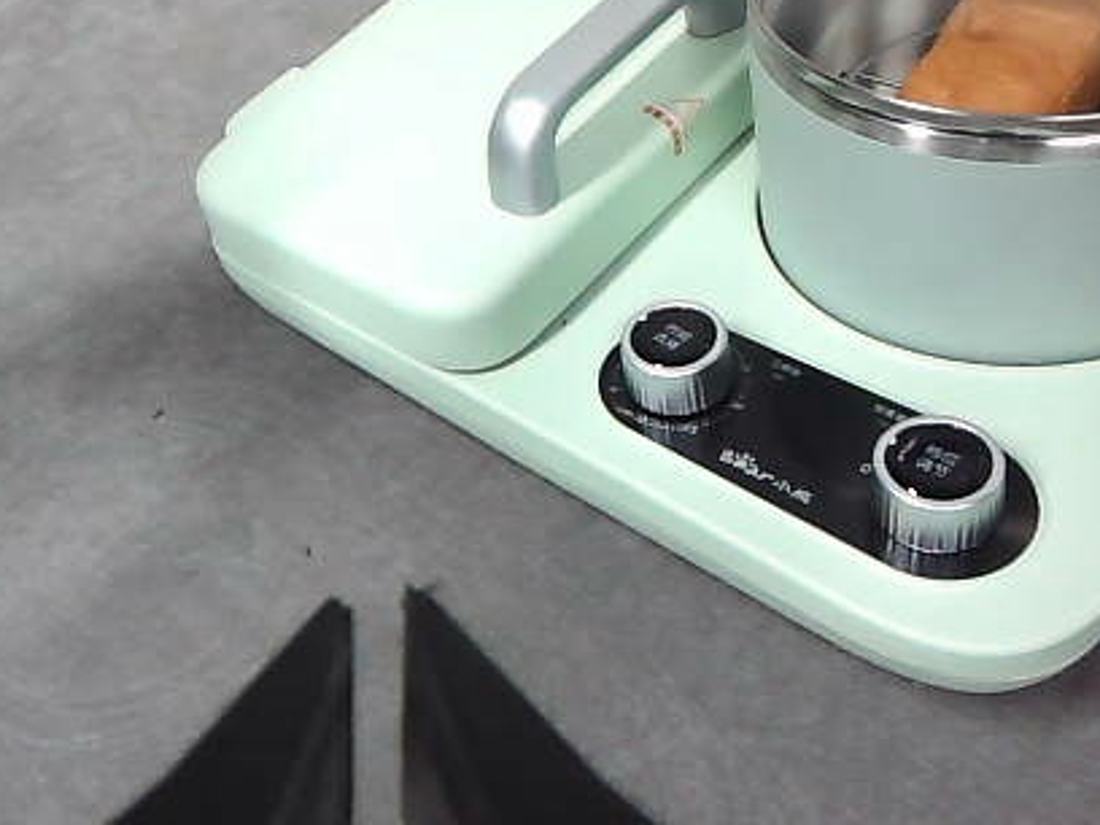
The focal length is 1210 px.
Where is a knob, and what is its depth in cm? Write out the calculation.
Pixel: (934, 465)
Endpoints: (938, 419), (938, 551)
Size in the image = 551 - 419 = 132 px
Physical size ~ 3.6 cm
Distance from the camera = focal length * physical size / size in the image = 1210 * 3.6 / 132 = 33.0 cm
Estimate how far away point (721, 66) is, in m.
0.45
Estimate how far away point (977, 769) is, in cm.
34.3
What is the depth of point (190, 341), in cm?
54.9
